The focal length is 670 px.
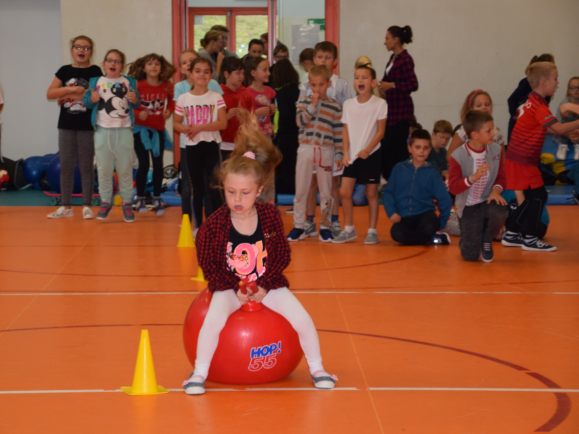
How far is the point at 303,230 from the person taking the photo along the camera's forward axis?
6.84 metres

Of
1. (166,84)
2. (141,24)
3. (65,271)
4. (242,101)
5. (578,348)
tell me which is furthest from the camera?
(141,24)

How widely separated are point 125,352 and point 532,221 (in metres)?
4.27

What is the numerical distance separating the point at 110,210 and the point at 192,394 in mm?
5944

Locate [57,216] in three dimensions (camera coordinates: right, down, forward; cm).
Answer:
(-281, -1, 808)

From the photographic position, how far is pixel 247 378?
9.76 ft

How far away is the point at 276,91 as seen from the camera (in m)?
7.87

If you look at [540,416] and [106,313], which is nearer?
[540,416]

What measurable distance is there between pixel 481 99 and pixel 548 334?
3.62 m

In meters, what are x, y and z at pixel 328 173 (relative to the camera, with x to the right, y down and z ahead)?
(0.38, -0.43, 6.62)

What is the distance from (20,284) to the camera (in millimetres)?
4916

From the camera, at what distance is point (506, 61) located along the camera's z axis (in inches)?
448

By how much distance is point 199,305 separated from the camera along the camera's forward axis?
3036 millimetres

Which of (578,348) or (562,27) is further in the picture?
(562,27)

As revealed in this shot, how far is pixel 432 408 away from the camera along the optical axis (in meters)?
2.77

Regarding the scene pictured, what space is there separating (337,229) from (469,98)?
79.7 inches

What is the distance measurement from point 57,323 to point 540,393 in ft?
8.67

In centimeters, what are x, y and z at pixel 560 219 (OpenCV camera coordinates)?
(328, 2, 821)

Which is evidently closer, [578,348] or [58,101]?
[578,348]

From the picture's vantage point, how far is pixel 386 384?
3036 mm

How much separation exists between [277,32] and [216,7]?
2793 mm

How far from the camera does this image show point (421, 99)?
11412mm

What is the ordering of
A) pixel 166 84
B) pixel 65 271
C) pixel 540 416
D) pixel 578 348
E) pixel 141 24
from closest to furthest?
pixel 540 416 < pixel 578 348 < pixel 65 271 < pixel 166 84 < pixel 141 24
